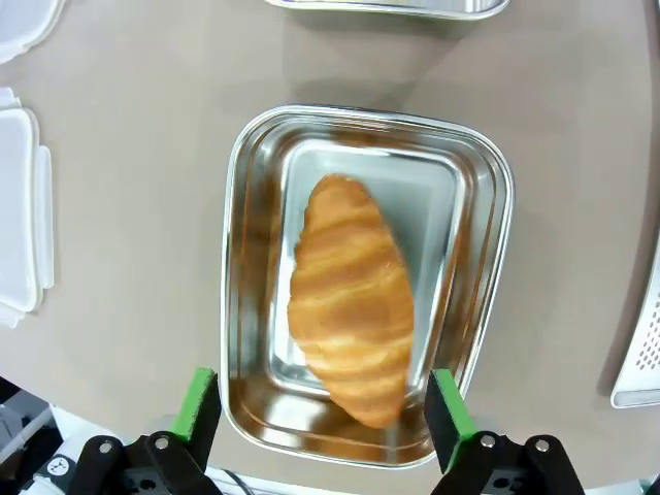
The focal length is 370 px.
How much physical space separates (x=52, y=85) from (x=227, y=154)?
0.586ft

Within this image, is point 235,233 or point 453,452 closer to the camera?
point 453,452

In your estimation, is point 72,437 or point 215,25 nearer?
point 215,25

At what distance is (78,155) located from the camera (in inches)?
9.05

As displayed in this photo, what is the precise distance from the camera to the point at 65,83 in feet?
0.706

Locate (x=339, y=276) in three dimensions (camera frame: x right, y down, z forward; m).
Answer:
(0.004, 0.011, 0.179)

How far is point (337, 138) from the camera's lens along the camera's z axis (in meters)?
0.191

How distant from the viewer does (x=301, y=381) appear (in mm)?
240

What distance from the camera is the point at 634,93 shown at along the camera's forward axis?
0.530ft

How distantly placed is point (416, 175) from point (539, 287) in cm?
10.5

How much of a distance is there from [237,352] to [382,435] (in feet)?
0.333

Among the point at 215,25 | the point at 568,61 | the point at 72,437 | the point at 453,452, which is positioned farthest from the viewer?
the point at 72,437

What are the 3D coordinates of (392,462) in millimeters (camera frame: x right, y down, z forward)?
(35, 120, 190)

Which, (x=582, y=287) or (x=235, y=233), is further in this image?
(x=582, y=287)

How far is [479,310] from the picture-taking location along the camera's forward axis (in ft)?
0.544

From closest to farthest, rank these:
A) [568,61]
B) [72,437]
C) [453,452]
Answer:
[453,452]
[568,61]
[72,437]

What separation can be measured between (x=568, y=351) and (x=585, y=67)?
185 millimetres

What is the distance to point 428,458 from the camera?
18.5 cm

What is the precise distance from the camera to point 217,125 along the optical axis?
8.25 inches

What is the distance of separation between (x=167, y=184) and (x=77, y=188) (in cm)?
8.8

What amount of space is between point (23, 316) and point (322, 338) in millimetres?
335

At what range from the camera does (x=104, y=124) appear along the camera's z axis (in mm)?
220

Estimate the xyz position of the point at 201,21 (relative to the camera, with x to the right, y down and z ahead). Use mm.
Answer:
(-81, -145, 191)
